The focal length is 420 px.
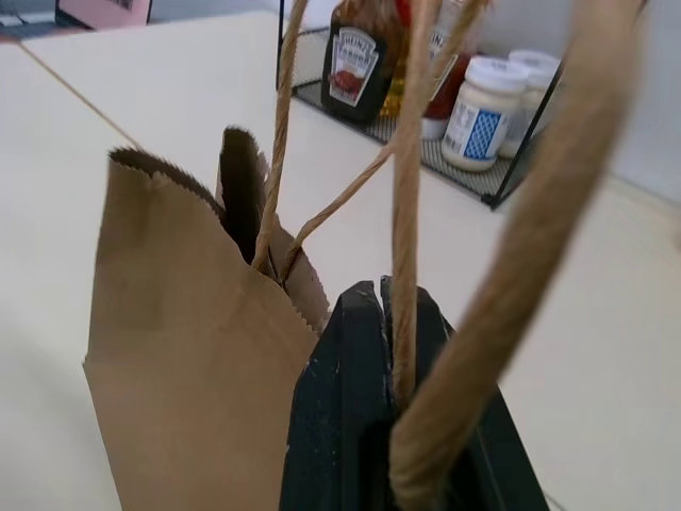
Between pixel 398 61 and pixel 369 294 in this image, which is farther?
pixel 398 61

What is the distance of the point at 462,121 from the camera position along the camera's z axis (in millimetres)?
429

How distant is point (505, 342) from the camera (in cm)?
7.0

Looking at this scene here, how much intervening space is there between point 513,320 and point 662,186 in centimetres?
56.1

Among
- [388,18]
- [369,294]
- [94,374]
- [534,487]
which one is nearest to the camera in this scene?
[534,487]

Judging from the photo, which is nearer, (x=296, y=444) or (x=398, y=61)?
(x=296, y=444)

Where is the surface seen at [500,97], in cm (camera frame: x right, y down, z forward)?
(15.9, -15.0, 40.4)

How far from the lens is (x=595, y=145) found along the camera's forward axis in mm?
62

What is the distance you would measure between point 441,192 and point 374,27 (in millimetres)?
183

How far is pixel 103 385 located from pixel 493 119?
39.5 cm

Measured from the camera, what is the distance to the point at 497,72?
0.398m

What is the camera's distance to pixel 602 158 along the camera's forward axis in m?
0.064

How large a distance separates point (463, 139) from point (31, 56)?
20.15 inches

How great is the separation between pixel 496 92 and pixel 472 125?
0.037 metres

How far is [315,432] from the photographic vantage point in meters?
0.060

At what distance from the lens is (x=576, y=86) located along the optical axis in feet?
0.220

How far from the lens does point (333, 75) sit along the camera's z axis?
47.5cm

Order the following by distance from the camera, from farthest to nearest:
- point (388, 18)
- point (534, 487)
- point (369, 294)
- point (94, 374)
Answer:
point (388, 18)
point (94, 374)
point (369, 294)
point (534, 487)

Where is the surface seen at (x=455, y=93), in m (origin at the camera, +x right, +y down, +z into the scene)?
(0.130, -0.173, 0.453)

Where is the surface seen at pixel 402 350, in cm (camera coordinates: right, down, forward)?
(1.1, 1.6, 7.1)

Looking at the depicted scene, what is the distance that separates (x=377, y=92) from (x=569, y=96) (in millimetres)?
429

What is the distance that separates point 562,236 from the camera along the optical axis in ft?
0.210

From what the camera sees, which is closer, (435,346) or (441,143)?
(435,346)
